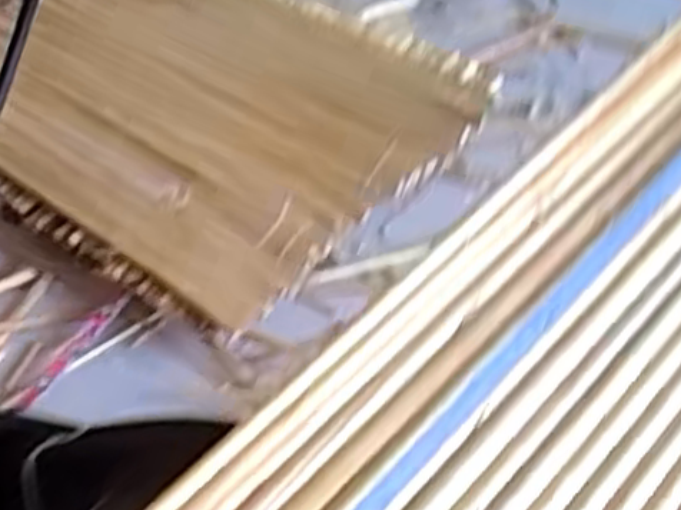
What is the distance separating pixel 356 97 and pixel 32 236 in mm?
334

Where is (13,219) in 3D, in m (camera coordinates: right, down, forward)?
(-0.292, -0.032, 0.923)

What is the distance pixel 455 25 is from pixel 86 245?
0.500 m

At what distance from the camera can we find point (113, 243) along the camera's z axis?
878 mm

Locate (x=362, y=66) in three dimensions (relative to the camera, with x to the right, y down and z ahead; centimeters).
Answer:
(2.3, -19.0, 104.6)

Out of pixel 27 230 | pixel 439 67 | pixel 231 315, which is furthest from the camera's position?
pixel 439 67

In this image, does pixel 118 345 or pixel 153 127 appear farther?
pixel 153 127

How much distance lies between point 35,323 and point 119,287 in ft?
0.255

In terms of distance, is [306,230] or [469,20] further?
[469,20]

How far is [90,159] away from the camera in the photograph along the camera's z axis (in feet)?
3.091

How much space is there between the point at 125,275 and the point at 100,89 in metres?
0.231

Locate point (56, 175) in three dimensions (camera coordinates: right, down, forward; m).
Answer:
(-0.254, -0.071, 0.925)

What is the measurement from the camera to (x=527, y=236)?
0.320m

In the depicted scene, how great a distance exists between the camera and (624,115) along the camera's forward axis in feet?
1.135

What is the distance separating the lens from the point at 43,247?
90.9 centimetres

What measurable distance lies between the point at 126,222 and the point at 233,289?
0.412 feet

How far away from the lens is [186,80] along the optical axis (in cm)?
103.1

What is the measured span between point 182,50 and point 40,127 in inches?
6.88

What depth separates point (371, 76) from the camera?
1.028m

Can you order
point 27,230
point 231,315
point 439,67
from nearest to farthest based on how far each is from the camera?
point 231,315 < point 27,230 < point 439,67

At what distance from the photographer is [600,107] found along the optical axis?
34.5 cm

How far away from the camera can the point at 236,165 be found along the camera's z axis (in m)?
0.955

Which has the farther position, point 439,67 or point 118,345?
point 439,67
